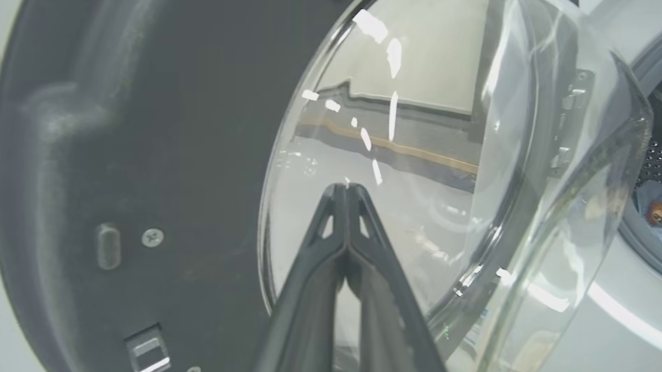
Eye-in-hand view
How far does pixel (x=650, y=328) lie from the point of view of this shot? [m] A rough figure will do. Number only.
0.40
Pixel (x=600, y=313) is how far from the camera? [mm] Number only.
432
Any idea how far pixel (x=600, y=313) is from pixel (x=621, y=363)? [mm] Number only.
78
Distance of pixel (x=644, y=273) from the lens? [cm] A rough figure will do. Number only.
40
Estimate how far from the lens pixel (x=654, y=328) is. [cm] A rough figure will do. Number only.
40
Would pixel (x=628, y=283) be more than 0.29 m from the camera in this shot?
yes
